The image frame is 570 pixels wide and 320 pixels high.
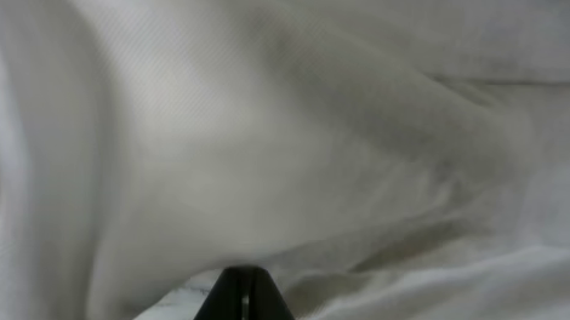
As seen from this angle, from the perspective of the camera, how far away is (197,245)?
92 mm

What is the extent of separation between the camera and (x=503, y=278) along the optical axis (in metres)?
0.124

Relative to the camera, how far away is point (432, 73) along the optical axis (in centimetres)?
9.1

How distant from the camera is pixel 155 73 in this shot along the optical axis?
7.2 cm

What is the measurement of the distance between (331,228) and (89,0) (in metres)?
0.071

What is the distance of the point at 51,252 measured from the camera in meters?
0.084

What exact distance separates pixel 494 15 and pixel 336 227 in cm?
5.8

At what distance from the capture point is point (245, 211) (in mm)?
90

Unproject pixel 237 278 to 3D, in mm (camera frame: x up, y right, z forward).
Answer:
(-26, -11, 87)

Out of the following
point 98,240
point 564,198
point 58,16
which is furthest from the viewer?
point 564,198

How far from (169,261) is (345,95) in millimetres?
56

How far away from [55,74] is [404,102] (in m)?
0.071

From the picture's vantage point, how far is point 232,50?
0.239 feet

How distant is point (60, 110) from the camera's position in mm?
71

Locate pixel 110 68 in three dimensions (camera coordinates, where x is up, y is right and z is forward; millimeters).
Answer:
(17, -32, 70)

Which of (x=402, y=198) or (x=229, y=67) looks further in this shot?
(x=402, y=198)

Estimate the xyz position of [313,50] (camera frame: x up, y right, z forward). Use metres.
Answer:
(0.022, 0.005, 0.078)

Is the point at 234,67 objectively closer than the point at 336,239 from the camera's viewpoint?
Yes

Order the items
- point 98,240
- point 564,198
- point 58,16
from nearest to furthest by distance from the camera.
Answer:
point 58,16, point 98,240, point 564,198

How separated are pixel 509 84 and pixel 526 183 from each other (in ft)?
0.087

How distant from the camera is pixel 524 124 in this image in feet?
0.321

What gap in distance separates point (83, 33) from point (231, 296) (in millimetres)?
56

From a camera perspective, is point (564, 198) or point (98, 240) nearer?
point (98, 240)
